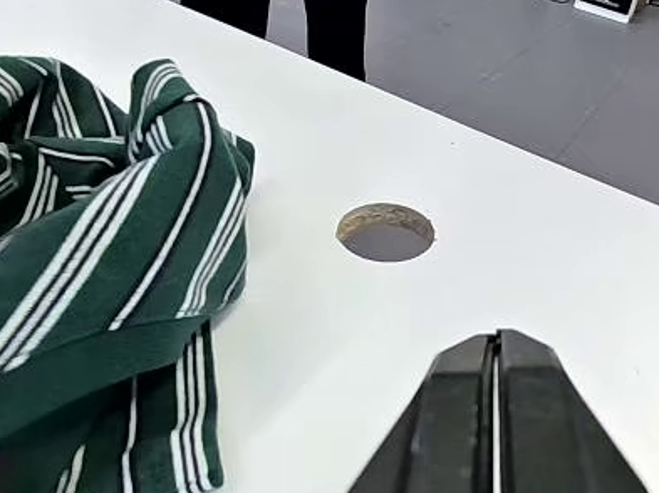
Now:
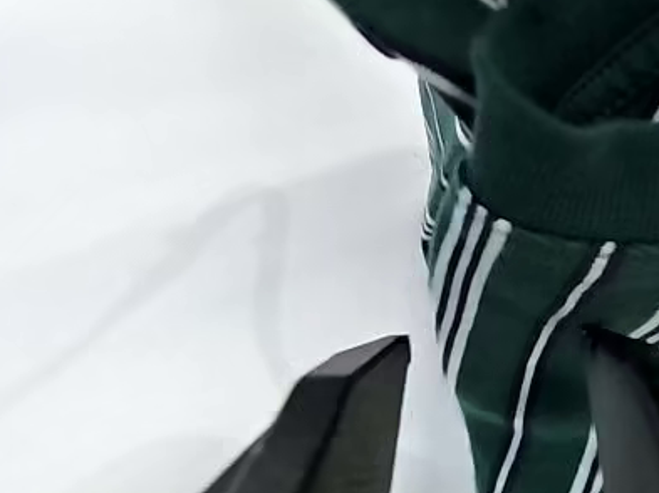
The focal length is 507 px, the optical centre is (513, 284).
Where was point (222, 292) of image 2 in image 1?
out of view
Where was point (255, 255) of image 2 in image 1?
out of view
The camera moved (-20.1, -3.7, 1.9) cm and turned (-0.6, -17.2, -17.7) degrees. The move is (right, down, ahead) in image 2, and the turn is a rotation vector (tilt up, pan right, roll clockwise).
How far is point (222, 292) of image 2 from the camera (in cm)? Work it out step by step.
Match in image 1: out of view, so can't triangulate
Estimated depth ≈ 20.9 cm
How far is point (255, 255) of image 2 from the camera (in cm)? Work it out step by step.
Match in image 1: out of view, so can't triangulate
Estimated depth ≈ 22.3 cm
